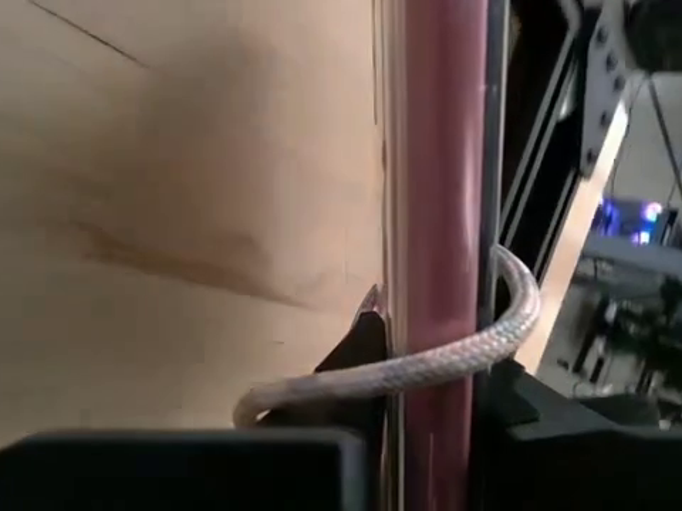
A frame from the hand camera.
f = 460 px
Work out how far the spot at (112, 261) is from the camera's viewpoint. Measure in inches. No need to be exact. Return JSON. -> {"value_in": 4}
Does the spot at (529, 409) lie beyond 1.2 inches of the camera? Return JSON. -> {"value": true}
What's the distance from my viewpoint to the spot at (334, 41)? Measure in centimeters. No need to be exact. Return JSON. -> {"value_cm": 13}
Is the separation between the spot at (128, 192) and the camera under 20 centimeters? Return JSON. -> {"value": true}
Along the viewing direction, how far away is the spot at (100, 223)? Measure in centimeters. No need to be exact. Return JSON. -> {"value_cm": 10}
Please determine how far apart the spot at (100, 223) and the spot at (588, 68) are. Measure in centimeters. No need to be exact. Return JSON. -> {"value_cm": 21}
